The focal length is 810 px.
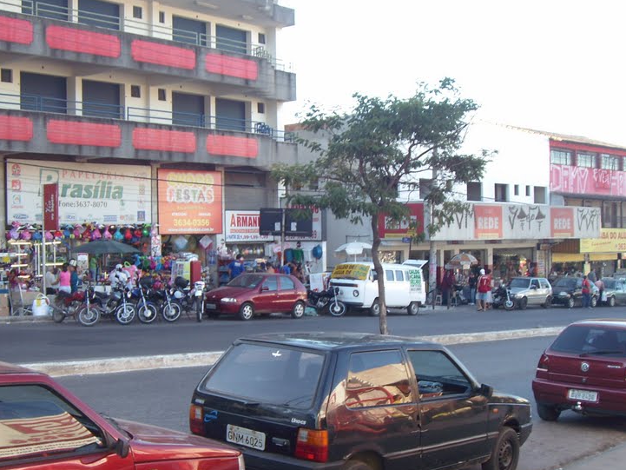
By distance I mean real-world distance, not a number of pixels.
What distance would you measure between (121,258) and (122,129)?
4940 mm

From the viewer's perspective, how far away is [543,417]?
39.1 ft

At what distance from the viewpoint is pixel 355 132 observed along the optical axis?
62.5 ft

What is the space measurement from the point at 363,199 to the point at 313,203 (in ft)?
4.20

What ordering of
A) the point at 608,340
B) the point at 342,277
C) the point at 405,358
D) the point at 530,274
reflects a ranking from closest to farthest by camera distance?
the point at 405,358 → the point at 608,340 → the point at 342,277 → the point at 530,274

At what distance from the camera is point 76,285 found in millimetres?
25160

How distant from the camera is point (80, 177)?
2953cm

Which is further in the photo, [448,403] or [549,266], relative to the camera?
[549,266]

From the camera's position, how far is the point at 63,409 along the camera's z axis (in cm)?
481

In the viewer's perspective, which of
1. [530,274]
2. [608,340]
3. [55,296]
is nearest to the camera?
[608,340]

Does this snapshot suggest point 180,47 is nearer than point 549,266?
Yes

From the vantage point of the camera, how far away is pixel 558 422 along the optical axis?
39.1 ft

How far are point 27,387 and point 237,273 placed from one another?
27.3 meters

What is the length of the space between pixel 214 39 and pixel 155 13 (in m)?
3.00

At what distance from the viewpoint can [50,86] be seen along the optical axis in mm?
29854

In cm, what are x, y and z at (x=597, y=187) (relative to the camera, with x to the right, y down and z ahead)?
(1987, -331, 5733)

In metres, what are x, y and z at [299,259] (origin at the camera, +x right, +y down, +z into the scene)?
(-0.62, 1.08, 35.92)

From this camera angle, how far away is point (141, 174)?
3135 cm

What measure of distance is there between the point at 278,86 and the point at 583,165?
29.9 meters

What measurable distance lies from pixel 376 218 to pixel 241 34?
19805 mm

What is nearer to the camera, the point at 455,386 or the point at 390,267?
the point at 455,386

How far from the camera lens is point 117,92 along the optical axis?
31825mm

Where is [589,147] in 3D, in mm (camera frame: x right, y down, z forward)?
(19235, -6069, 57180)
